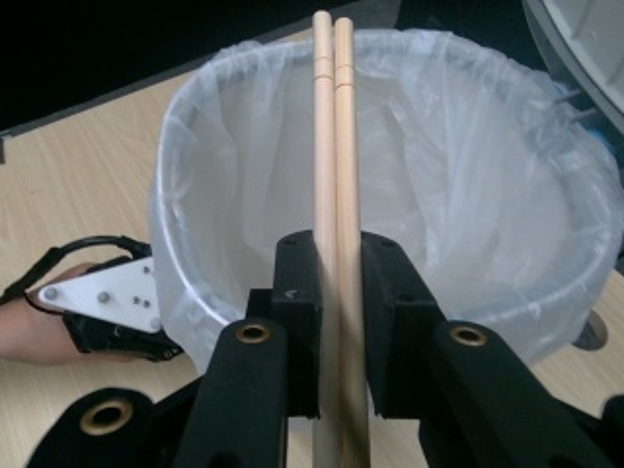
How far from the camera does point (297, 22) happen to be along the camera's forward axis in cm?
150.9

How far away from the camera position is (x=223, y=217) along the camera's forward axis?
28.0cm

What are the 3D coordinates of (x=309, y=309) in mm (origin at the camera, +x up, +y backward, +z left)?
(-14, -77, 1)

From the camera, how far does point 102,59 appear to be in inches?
46.94

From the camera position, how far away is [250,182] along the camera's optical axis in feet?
0.95

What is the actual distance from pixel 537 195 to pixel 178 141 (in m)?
0.18

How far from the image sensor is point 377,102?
0.28 meters

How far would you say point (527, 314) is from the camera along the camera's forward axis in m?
0.17

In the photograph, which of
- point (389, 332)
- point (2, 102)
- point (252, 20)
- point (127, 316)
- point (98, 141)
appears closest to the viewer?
point (389, 332)

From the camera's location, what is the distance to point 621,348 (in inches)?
16.50

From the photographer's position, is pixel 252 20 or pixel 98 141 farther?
pixel 252 20

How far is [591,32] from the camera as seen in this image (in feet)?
0.67

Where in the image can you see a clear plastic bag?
(484,174)

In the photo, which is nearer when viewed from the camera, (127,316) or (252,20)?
(127,316)

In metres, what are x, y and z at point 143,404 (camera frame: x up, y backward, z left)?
(-0.024, -0.059, 0.024)

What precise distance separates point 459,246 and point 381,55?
5.14 inches

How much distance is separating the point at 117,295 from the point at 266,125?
5.45 inches

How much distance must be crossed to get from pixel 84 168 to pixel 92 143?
4.1cm
